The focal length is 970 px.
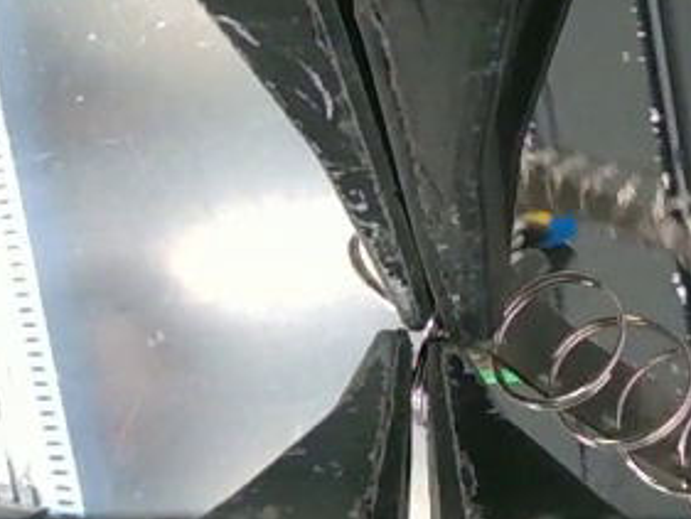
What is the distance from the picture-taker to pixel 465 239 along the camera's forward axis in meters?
0.120

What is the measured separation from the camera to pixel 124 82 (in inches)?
23.85

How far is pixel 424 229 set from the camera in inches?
4.73

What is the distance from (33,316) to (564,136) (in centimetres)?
43.9

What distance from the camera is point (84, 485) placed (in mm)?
710

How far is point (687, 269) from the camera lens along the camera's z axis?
409 mm

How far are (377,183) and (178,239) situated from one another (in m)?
0.499

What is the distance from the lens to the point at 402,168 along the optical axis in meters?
0.113

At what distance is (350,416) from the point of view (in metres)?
0.112

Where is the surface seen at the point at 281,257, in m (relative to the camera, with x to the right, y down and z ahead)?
(-0.035, -0.002, 0.551)

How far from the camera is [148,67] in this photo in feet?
1.933

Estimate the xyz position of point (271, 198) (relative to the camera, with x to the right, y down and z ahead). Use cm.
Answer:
(-4.0, -3.5, 54.7)

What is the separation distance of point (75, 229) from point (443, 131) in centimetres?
59.0

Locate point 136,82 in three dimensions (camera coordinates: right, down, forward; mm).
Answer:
(-127, -109, 599)

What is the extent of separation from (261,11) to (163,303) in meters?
0.538

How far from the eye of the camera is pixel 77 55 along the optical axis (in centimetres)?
62.8
